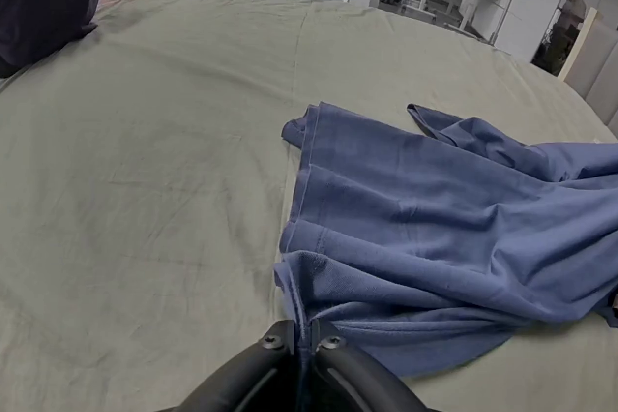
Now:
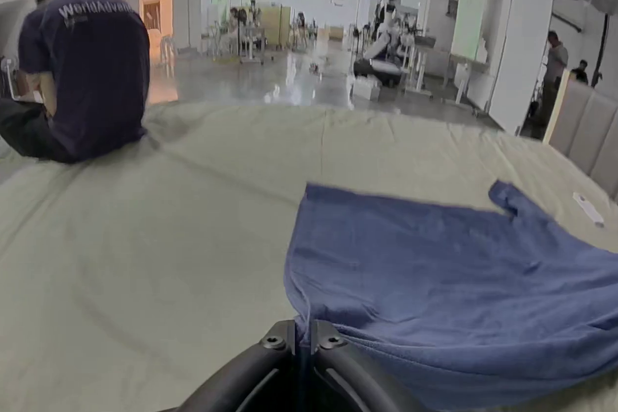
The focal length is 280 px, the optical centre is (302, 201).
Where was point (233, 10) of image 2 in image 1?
out of view
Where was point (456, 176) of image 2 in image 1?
[469, 82]
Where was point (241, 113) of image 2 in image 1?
[208, 1]
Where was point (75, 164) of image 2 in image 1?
[14, 74]
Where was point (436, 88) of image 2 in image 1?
[440, 12]
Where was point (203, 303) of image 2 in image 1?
[88, 225]
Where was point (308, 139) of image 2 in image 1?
[284, 22]
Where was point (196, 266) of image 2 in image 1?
[94, 170]
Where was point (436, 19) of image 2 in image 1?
out of view
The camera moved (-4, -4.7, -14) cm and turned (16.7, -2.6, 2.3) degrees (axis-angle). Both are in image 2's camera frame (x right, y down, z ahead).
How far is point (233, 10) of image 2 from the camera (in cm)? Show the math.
In image 1: out of view, so can't triangulate
Depth ≈ 537.7 cm
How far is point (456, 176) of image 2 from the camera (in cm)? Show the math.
In image 1: (469, 82)
Lens distortion: too large to triangulate
Depth ≈ 63.0 cm
